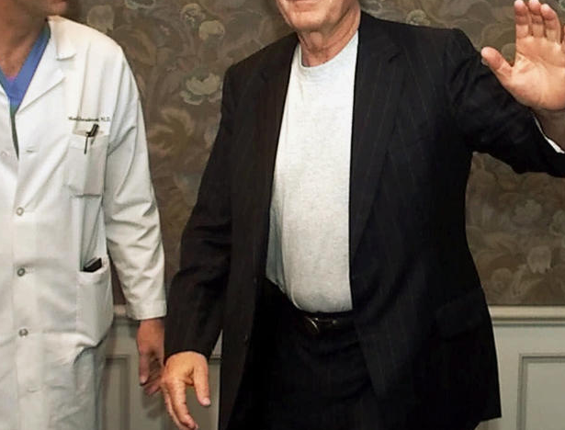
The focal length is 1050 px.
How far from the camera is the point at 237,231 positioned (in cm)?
196

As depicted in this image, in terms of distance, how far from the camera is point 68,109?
1934 mm

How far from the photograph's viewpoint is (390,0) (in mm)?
2713

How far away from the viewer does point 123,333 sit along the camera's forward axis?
2.80 meters

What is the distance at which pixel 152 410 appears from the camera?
2.86m

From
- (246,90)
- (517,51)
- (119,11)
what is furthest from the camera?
(119,11)

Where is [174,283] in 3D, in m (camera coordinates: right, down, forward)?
(-0.21, 0.13, 2.06)

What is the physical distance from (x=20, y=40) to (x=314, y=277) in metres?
0.70

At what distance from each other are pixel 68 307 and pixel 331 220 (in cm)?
52

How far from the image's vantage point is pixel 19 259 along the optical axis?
74.3 inches

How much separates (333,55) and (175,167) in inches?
37.1

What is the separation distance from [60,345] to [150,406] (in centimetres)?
95

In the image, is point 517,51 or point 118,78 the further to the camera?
point 118,78

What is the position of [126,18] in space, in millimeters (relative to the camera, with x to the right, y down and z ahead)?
(-401, -504, 2673)

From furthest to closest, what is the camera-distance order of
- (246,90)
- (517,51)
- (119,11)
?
(119,11) > (246,90) > (517,51)

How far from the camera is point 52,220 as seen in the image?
6.28 feet

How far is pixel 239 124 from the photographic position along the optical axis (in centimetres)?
200

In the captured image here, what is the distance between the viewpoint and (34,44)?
196cm

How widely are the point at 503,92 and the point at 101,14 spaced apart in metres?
1.25

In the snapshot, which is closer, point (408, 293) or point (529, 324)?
point (408, 293)

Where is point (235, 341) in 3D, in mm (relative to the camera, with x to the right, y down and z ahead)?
(-87, 232, 1949)

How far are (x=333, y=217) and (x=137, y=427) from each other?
1278 mm

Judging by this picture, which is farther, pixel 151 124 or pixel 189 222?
pixel 151 124
